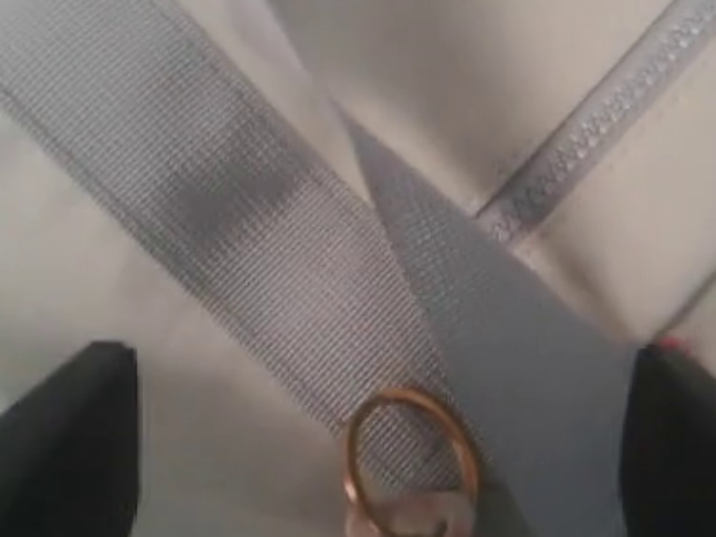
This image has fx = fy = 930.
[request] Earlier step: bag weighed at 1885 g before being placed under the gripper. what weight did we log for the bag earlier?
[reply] 1885 g
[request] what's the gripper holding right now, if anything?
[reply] It isn't holding anything; the fingers are wide apart.
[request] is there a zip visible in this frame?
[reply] Yes, at the upper right.
[request] Between pixel column 417, row 25 and the grey strap near column 191, row 187, which is further from where the shot was taken?
[reply] Of the pair the grey strap near column 191, row 187 and pixel column 417, row 25, the one farther out is pixel column 417, row 25.
[request] What is the distance between the camera and pixel column 699, row 168?
[reply] The depth at pixel column 699, row 168 is 7.9 inches.
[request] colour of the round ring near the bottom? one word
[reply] Copper
